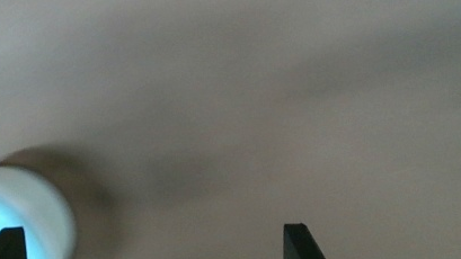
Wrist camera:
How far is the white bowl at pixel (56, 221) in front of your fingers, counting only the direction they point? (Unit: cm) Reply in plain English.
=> Along where the gripper points, the separation between its tips and the white bowl at pixel (56, 221) is 14.4 cm.
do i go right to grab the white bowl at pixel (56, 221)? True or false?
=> False.
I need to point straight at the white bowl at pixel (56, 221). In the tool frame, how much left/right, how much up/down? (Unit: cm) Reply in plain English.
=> To line the gripper up with the white bowl at pixel (56, 221) in its own frame, it should move 8.0 cm left and 6.4 cm down.
